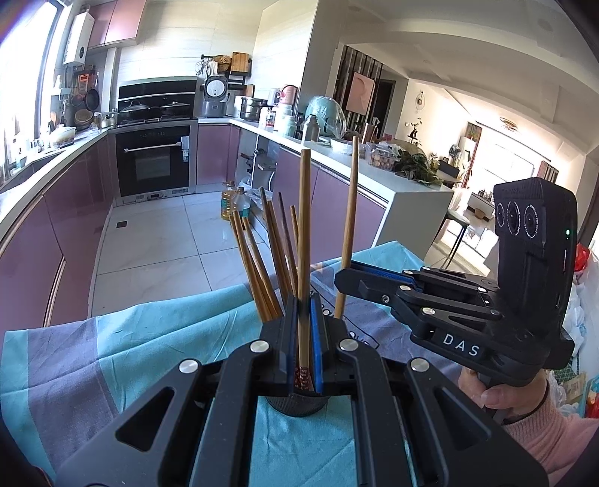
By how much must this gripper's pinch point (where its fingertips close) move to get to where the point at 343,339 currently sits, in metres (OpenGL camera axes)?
(0.016, -0.002, 0.049)

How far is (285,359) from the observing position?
0.074 metres

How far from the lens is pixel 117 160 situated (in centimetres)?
151.5

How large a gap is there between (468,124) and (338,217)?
5837mm

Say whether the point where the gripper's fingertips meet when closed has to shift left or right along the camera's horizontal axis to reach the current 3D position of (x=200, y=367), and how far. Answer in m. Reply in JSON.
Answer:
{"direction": "left", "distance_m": 0.034}

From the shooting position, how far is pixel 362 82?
9.813 feet

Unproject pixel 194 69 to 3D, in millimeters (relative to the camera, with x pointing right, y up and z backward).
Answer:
(-1171, 1889, -1788)

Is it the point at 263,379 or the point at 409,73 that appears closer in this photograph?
the point at 263,379

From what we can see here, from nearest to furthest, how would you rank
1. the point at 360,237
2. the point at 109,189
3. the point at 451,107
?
the point at 360,237, the point at 109,189, the point at 451,107

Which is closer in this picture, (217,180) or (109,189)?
(109,189)

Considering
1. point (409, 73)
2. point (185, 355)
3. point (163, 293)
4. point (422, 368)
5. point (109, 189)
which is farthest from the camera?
point (409, 73)

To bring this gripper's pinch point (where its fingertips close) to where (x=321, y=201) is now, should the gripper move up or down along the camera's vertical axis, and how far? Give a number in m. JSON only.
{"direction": "up", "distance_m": 0.224}

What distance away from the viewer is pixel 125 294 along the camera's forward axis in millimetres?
1040

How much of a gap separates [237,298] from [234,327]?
56 millimetres

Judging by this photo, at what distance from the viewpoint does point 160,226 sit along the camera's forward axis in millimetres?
1643

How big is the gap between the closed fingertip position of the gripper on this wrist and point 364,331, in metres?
0.274

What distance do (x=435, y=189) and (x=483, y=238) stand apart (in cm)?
331.5

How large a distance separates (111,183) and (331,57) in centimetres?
225.0

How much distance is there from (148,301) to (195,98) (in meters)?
2.086

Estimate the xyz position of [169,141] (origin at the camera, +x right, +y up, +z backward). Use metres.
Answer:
(-1.231, 0.933, -1.739)

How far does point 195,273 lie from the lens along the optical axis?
4.376ft

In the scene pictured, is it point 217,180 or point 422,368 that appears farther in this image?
point 217,180

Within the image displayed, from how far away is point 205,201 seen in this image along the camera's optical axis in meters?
2.093

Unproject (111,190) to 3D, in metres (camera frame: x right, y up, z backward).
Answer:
(-1.812, 0.488, -1.589)

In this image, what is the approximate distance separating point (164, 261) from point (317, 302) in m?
1.542

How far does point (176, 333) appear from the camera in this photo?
274 millimetres

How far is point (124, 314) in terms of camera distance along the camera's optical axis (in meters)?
0.273
